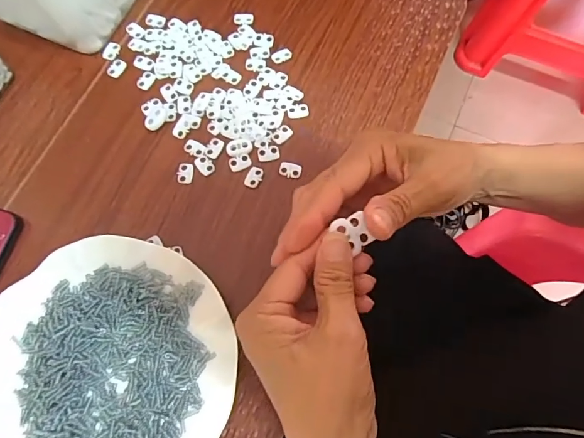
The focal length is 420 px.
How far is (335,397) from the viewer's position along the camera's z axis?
7.67 inches

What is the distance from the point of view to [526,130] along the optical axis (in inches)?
41.37

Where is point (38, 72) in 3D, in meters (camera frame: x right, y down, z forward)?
(-0.239, -0.139, 0.398)

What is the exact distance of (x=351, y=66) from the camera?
39.9cm

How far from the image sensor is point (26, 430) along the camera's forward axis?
0.968 ft

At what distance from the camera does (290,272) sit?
232 millimetres

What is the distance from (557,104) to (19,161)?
1127 millimetres

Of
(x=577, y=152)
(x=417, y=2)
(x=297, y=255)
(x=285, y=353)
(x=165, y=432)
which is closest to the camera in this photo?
(x=285, y=353)

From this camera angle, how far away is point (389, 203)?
236 millimetres

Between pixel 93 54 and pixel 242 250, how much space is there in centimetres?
24.3

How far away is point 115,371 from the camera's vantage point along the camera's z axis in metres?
0.313

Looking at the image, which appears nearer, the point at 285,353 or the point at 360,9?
the point at 285,353

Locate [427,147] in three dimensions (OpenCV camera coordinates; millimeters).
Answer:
(83, -44, 257)

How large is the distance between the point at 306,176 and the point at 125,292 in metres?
0.173

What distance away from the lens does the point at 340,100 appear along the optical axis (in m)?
0.389

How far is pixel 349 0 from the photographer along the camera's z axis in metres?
0.421

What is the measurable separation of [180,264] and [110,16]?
26.0 cm

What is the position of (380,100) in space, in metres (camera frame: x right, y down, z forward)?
(0.081, -0.110, 0.388)

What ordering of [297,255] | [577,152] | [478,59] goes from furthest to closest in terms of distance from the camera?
1. [478,59]
2. [577,152]
3. [297,255]

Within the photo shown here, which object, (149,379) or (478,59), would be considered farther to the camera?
(478,59)

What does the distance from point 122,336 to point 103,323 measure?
0.017 m

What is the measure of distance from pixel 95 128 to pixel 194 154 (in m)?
0.099

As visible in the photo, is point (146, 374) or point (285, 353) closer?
point (285, 353)
